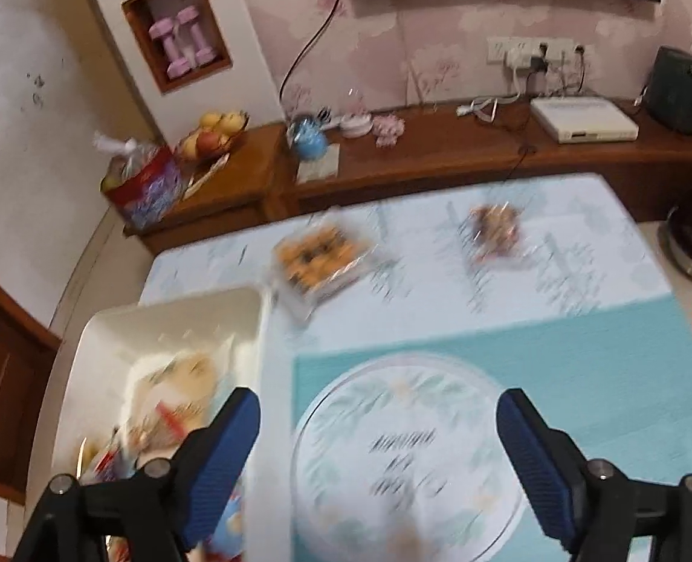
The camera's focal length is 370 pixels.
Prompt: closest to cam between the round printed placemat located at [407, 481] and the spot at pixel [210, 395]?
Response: the round printed placemat located at [407, 481]

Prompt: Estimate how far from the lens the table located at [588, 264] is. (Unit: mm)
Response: 330 millimeters

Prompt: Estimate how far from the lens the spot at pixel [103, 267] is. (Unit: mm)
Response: 1779 millimeters

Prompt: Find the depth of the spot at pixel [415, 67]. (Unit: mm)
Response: 1099 millimeters

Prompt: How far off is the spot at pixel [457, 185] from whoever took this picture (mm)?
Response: 1006 millimeters

